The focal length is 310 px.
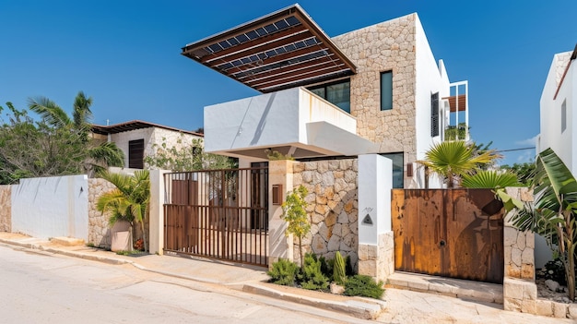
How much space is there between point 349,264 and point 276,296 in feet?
6.15

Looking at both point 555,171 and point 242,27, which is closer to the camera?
point 555,171

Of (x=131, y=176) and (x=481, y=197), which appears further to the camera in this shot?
(x=131, y=176)

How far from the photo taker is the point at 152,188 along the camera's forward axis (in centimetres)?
1107

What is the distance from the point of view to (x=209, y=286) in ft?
25.1

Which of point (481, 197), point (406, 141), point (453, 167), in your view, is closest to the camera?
point (481, 197)

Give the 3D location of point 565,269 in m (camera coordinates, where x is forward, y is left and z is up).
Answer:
(5.92, -5.26, -2.03)

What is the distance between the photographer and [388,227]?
7.64 m

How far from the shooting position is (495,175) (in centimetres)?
737

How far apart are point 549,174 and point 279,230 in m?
5.89

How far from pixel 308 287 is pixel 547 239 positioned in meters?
5.01

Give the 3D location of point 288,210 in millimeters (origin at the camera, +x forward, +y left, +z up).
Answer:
(7781, -11, -1219)

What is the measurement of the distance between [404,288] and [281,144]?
5955mm

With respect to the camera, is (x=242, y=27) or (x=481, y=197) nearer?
(x=481, y=197)

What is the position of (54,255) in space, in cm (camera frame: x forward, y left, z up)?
(1159, 868, -346)

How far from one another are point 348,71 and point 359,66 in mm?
467

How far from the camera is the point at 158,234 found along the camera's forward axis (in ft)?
35.4

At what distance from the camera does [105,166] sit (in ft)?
66.0

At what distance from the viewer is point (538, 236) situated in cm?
705

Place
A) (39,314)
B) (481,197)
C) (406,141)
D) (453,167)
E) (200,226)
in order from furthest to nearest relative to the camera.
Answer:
1. (406,141)
2. (200,226)
3. (453,167)
4. (481,197)
5. (39,314)

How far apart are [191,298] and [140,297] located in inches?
44.4

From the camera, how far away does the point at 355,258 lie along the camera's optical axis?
740 centimetres

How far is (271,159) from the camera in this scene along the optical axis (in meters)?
8.73
